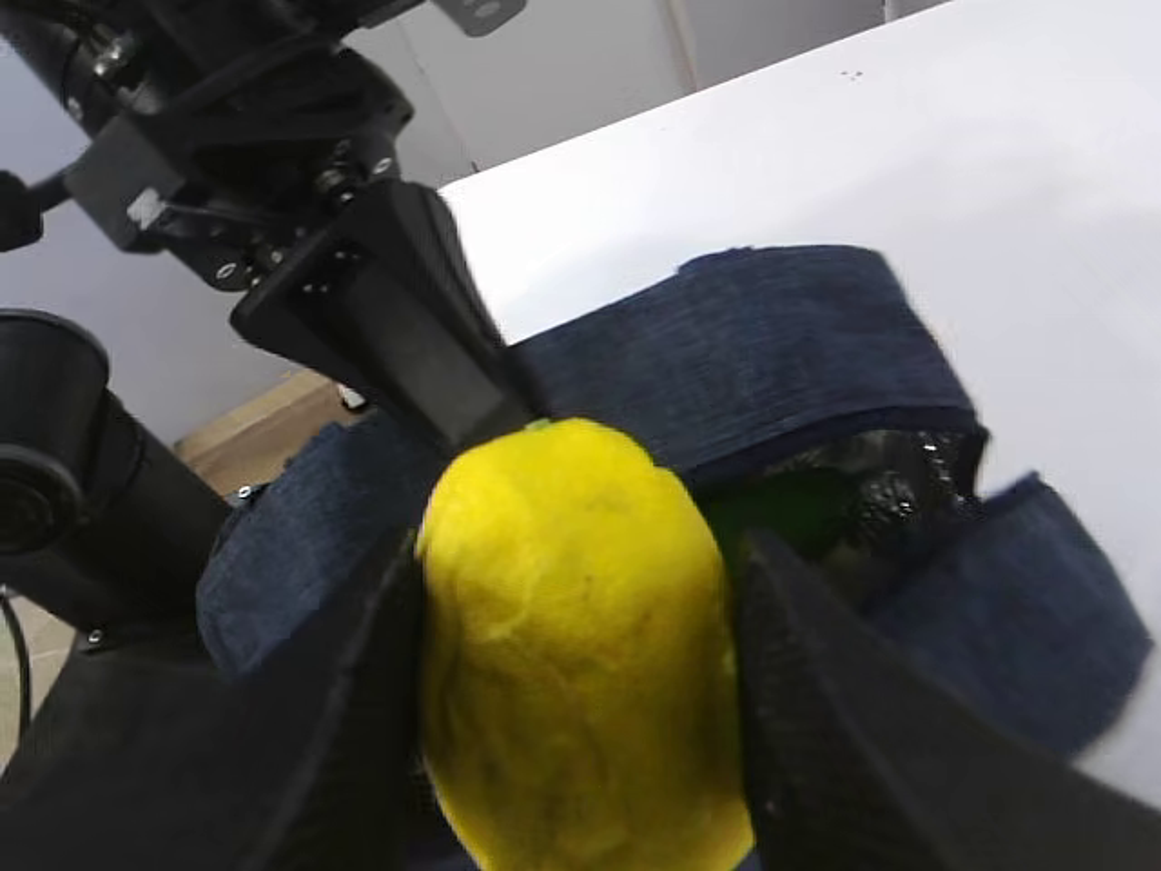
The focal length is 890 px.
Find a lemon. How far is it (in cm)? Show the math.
Pixel: (581, 646)
Edges: (422, 668), (731, 636)
Size in the image = sqrt((731 - 422)**2 + (668 - 636)**2) = 311 px
True size ~ 3.8 cm
Distance = focal length * true size / size in the image = 890 * 3.8 / 311 = 10.9 cm
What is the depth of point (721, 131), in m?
0.646
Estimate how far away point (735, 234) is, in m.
0.568
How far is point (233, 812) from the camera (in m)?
0.062
